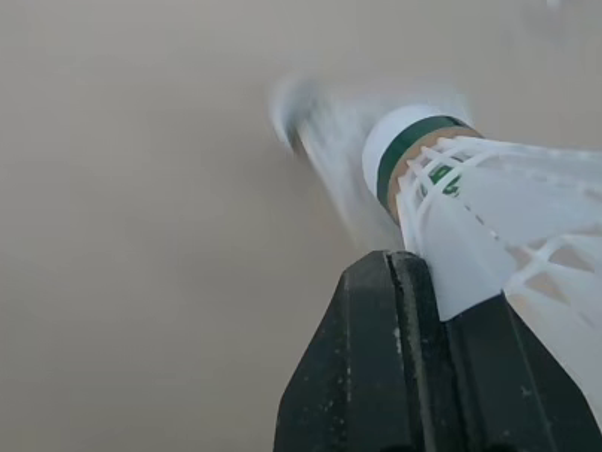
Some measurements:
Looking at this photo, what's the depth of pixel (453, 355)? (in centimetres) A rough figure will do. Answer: 7
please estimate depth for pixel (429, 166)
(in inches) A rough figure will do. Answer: 4
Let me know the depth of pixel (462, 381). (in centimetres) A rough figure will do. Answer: 6
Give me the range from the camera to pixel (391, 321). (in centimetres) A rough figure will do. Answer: 7
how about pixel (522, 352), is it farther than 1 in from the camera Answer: Yep.
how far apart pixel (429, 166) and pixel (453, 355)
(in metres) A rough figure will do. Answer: 0.05
